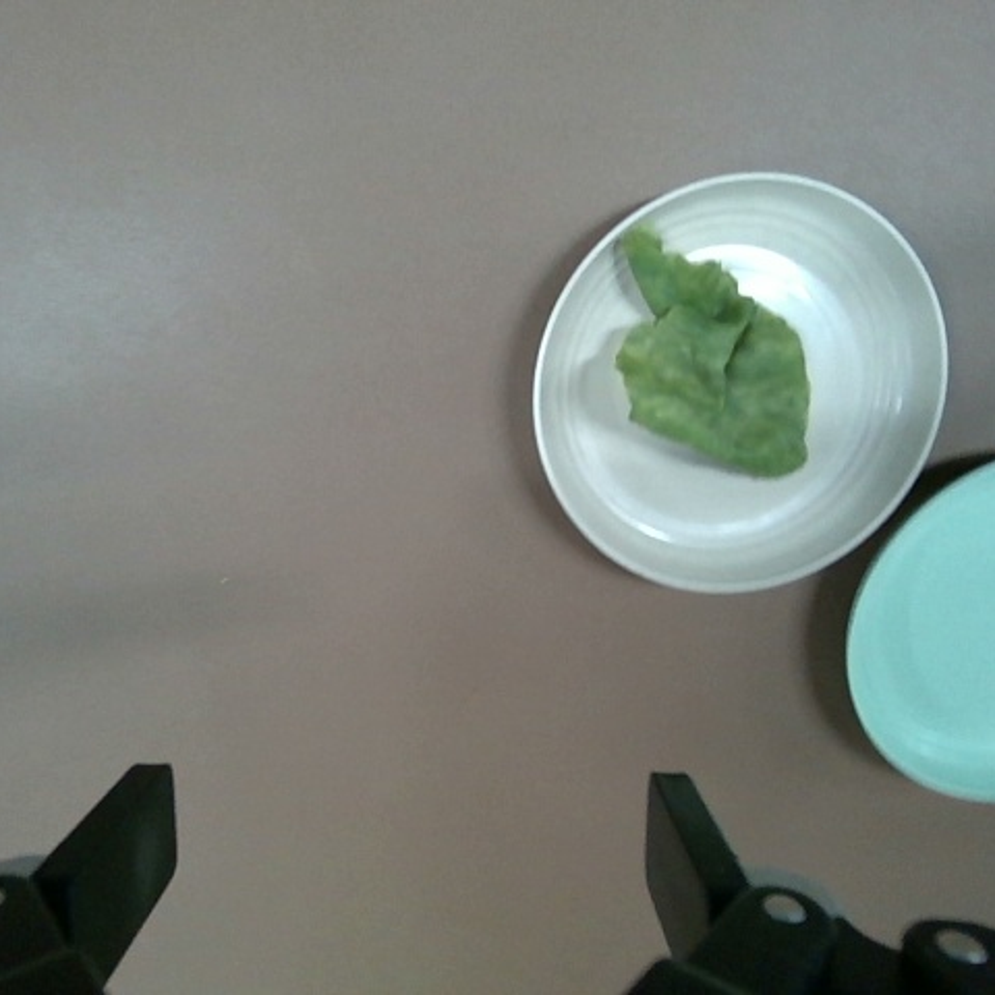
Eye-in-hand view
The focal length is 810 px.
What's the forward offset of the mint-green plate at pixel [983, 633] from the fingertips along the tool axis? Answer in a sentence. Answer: Along the gripper's pointing direction, the mint-green plate at pixel [983, 633] lies ahead of the fingertips by 0.273 metres.
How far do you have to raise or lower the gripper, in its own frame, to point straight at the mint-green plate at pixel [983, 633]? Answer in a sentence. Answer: The up/down offset of the mint-green plate at pixel [983, 633] from the tool axis, in the tool frame, is 0.031 metres down.
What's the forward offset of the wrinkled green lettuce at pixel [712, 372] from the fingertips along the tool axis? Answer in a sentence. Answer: Along the gripper's pointing direction, the wrinkled green lettuce at pixel [712, 372] lies ahead of the fingertips by 0.218 metres.
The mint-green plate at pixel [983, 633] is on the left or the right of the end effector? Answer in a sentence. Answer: Measured against the claw, the mint-green plate at pixel [983, 633] lies right.
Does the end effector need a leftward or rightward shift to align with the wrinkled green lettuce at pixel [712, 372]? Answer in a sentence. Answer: With respect to the fingers, the wrinkled green lettuce at pixel [712, 372] is located on the right.
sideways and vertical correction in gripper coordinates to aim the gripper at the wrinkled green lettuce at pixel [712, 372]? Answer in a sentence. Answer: The sideways and vertical offset from the gripper's axis to the wrinkled green lettuce at pixel [712, 372] is 0.125 metres right and 0.106 metres up.
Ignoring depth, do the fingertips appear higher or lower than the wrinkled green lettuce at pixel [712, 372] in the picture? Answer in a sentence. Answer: In the picture, the fingertips appear lower than the wrinkled green lettuce at pixel [712, 372].
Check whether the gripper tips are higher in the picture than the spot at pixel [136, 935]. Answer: Yes.
